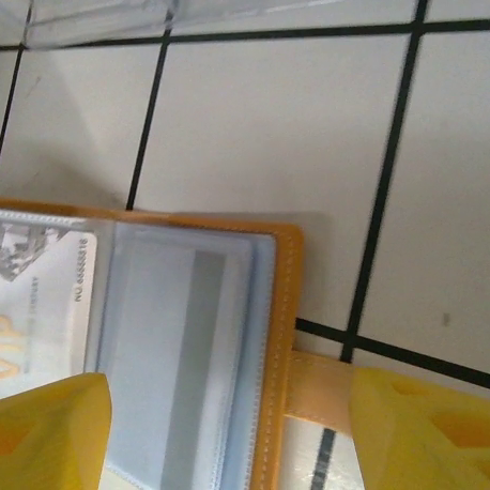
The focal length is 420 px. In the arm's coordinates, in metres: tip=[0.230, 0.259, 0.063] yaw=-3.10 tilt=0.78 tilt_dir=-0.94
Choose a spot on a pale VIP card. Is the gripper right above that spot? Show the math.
Pale VIP card: at (5, 309)
Going straight down, the gripper lands at: (301, 365)
Gap right in the image ≈ -0.111 m
Gap up in the image ≈ 0.020 m
Image right, in the arm's axes = (cos(yaw), sin(yaw)) = (cos(-3.10), sin(-3.10)) = (-0.999, -0.042)
Image up, in the arm's axes = (-sin(yaw), cos(yaw)) = (0.042, -0.999)
Move = gap right × image right + gap up × image up = -0.111 × (-0.999, -0.042) + 0.020 × (0.042, -0.999) = (0.112, -0.015) m
New position = tip + move = (0.230, 0.259) + (0.112, -0.015) = (0.342, 0.244) m
Length of the move = √(0.112² + (-0.015)²) = 0.113 m
Lined up (within 0.02 m)? 0.113 ≥ 0.02, so no
